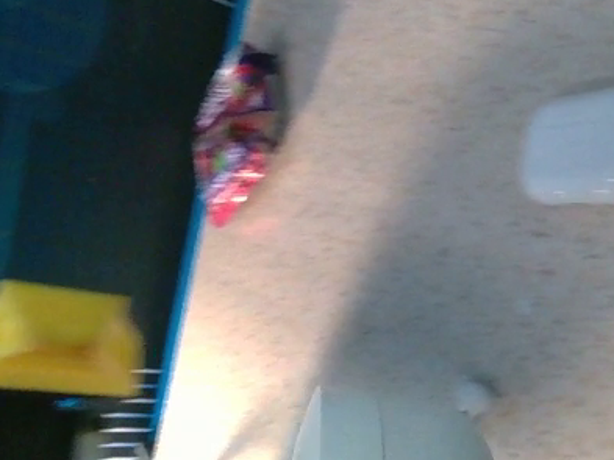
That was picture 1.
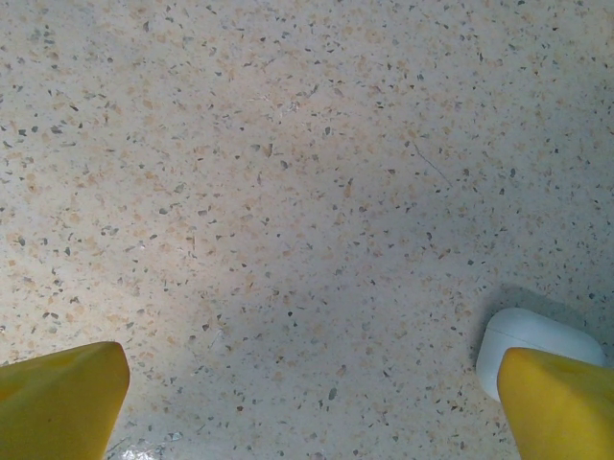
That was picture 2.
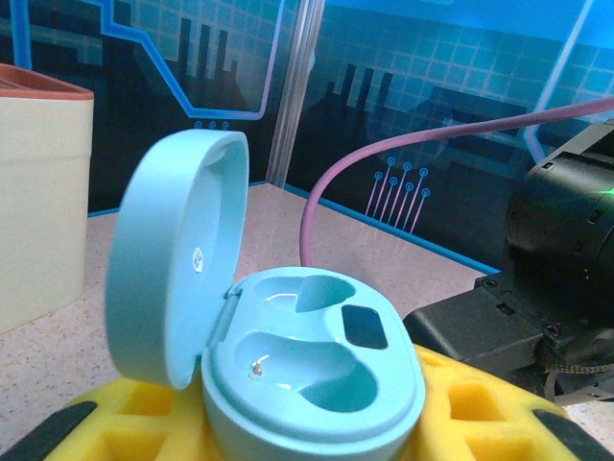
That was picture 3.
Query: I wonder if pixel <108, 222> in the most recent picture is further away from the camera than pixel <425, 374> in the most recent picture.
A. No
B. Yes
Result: B
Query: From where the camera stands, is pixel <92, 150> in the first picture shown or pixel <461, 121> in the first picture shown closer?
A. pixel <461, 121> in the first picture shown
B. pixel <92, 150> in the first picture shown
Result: A
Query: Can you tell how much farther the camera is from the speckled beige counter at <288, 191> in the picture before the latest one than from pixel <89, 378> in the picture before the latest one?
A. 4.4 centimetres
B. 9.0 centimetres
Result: B
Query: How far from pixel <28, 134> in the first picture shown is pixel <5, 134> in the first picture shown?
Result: 2.0 centimetres
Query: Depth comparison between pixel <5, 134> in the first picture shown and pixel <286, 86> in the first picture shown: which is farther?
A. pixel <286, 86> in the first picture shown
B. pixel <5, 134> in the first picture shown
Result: B
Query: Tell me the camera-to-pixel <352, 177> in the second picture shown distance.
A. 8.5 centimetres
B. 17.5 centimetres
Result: B
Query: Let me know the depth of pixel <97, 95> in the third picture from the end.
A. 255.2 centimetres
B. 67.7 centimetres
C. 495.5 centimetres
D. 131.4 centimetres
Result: B
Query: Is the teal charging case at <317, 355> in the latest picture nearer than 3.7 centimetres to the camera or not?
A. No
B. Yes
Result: A
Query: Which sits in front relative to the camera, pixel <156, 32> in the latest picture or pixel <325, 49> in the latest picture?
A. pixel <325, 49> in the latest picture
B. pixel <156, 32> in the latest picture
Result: B
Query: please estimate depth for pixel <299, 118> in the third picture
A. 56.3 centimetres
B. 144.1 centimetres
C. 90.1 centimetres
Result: C
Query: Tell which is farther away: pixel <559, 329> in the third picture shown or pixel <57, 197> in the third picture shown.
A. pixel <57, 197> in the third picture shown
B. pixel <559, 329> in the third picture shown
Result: A
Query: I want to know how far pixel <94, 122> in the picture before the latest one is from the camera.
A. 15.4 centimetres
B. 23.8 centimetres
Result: A
